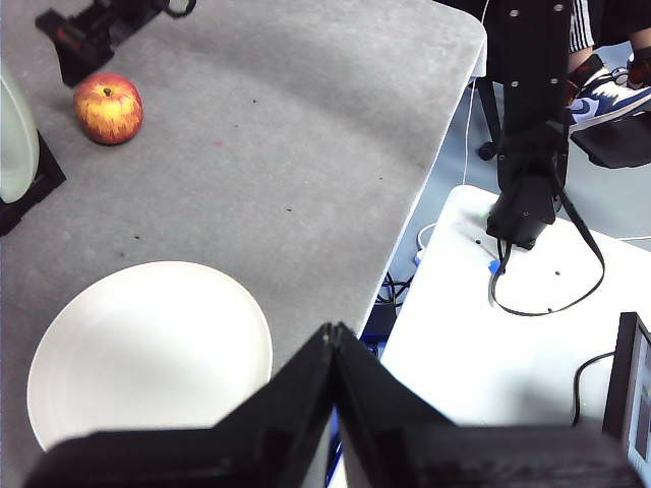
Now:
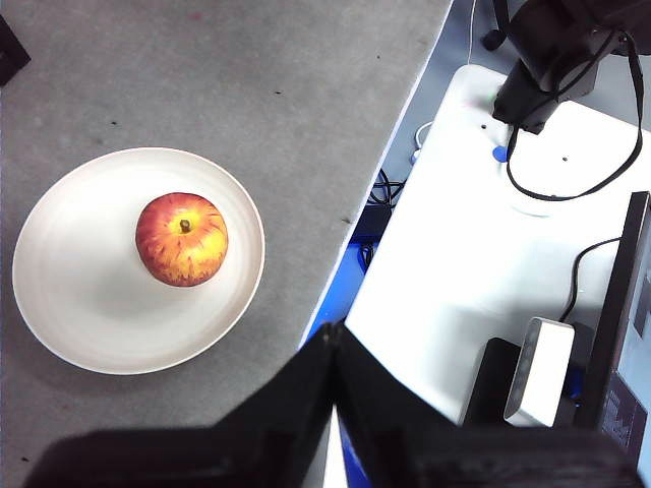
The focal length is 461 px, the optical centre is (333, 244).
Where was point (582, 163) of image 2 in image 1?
[571, 277]
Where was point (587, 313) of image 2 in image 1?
[591, 429]
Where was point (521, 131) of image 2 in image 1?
[514, 247]
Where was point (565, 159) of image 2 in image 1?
[557, 273]
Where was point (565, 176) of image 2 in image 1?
[556, 289]
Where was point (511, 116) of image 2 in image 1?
[503, 232]
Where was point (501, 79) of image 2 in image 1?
[493, 199]
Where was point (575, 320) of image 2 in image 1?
hidden
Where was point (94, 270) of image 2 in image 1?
[105, 381]
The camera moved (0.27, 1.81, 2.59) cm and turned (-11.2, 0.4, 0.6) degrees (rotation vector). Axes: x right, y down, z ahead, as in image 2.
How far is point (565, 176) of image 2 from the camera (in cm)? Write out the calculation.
Same point in image 1: (556, 289)
Lens distortion: small
With the camera's turn undone = (556, 289) rotated by (11.2, -0.4, -0.6) degrees = (552, 196)
Shift in y = 196 - 176 = 20 px
Pixels from centre = 196 - 244 = -48 px
Depth = (focal length * move down - pixels from centre * move ahead) / shift = (461 * 1.81 - (-48) * 2.59) / 20 = (834.41 - (-124.32)) / 20 = 958.73 / 20 = 47.9 cm
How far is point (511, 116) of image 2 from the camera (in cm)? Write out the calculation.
Same point in image 1: (503, 232)
Lens distortion: small
With the camera's turn undone = (503, 232) rotated by (11.2, -0.4, -0.6) degrees = (503, 139)
Shift in y = 139 - 116 = 23 px
Pixels from centre = 139 - 244 = -105 px
Depth = (focal length * move down - pixels from centre * move ahead) / shift = (461 * 1.81 - (-105) * 2.59) / 23 = (834.41 - (-271.95)) / 23 = 1106.36 / 23 = 48.1 cm
